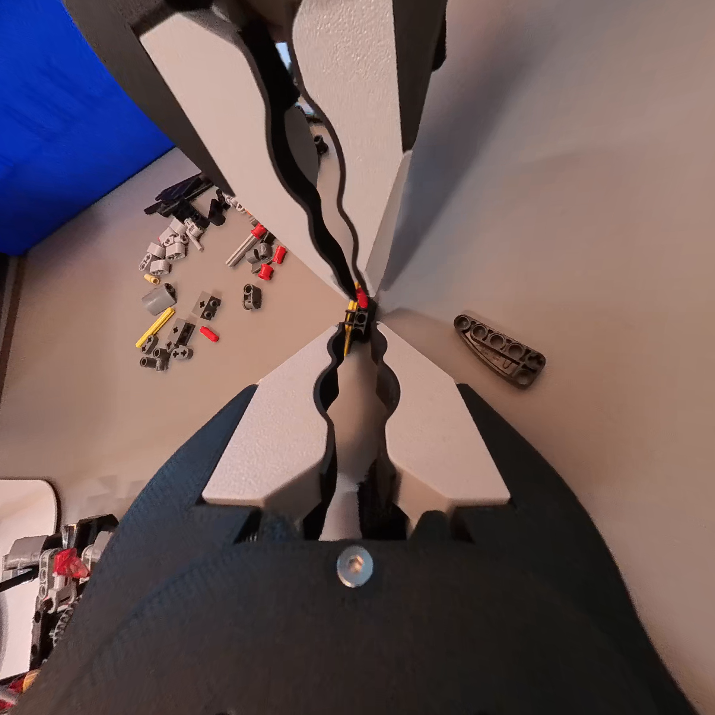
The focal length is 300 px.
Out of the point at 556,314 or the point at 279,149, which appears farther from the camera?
the point at 556,314

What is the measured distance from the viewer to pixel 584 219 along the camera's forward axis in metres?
0.128

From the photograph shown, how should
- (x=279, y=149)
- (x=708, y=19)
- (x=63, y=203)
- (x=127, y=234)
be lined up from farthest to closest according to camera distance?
(x=63, y=203) → (x=127, y=234) → (x=708, y=19) → (x=279, y=149)

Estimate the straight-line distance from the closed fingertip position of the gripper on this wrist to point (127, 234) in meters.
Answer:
0.240

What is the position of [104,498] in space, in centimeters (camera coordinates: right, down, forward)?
(-17.6, 9.8, 20.8)

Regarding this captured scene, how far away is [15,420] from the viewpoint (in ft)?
0.886

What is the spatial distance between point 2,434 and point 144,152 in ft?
0.926

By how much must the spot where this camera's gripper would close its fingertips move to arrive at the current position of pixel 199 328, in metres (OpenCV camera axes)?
(-0.108, -0.004, 0.052)

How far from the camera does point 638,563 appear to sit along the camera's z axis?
103mm

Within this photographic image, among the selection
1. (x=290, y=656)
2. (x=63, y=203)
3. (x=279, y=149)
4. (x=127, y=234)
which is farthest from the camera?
(x=63, y=203)

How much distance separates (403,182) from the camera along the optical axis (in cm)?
9.9

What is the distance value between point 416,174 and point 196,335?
0.555 ft

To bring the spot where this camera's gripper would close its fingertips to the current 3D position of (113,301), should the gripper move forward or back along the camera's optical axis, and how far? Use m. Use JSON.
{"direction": "forward", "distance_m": 0.095}

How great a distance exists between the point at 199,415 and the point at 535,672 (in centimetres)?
19.4

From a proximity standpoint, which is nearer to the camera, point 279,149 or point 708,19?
point 279,149

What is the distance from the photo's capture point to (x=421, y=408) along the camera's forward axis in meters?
0.086

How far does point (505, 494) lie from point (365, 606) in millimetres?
37

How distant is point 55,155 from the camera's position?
0.235 m

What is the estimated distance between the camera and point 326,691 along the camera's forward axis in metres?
0.038

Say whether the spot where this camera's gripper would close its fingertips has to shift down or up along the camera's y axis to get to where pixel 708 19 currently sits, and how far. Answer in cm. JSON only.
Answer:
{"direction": "up", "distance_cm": 12.3}

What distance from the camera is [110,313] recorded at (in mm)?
245

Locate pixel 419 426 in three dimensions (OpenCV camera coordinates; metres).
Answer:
(0.016, 0.018, 0.080)

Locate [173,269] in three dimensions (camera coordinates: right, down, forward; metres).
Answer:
(-0.137, -0.066, 0.224)

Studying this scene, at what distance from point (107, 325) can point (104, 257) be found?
0.068 meters

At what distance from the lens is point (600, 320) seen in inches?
4.70

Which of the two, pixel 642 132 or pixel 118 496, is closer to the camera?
pixel 642 132

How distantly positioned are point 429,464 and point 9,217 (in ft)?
1.395
